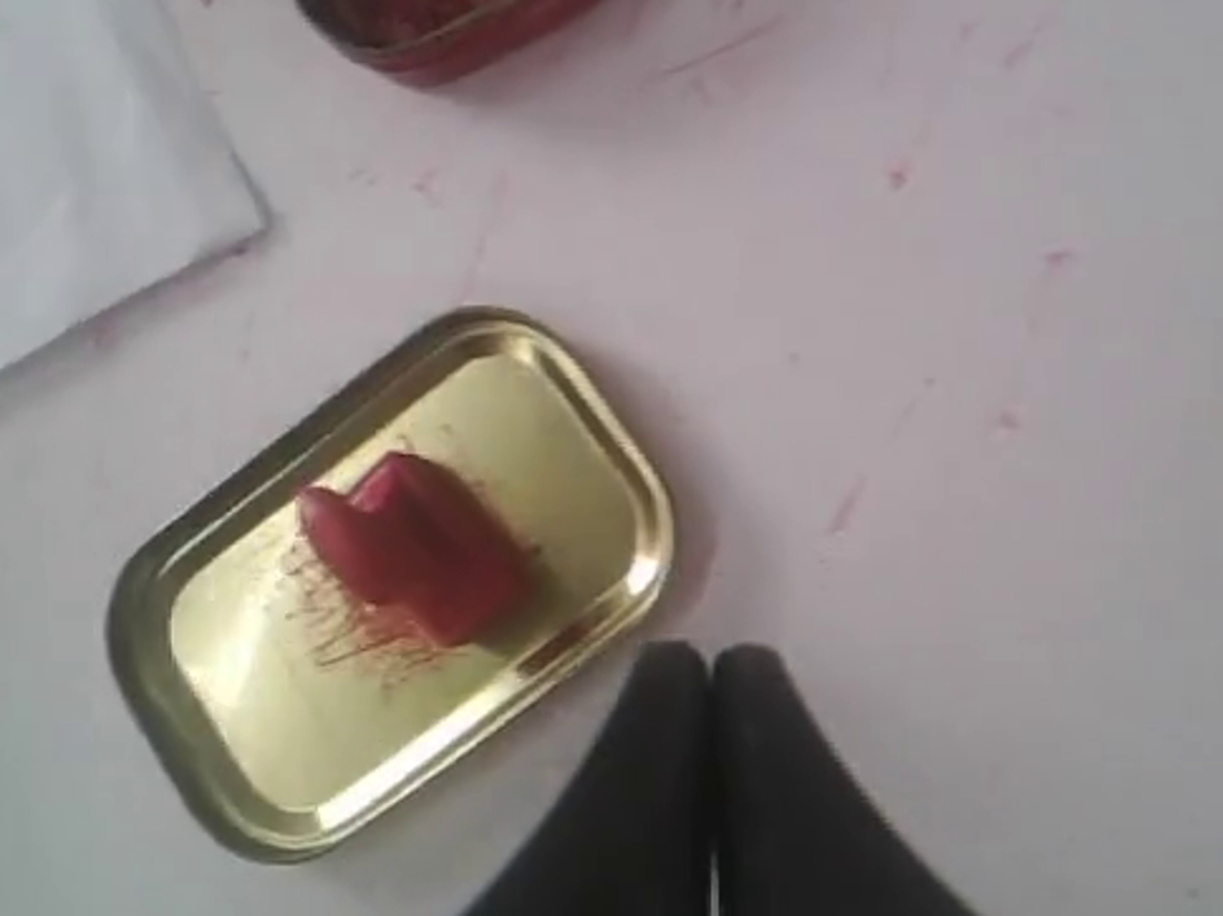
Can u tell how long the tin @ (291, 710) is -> around 0.133 m
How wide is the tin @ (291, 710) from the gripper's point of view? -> around 0.087 m
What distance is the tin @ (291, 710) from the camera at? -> around 0.293 m
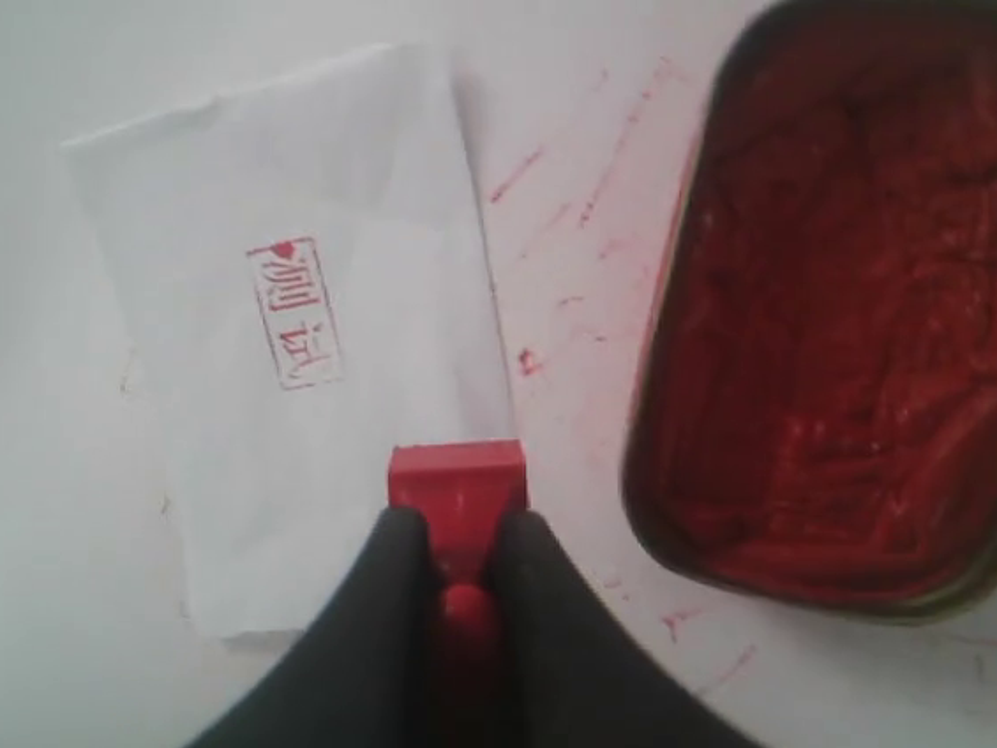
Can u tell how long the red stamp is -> around 0.039 m
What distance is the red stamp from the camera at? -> around 0.231 m
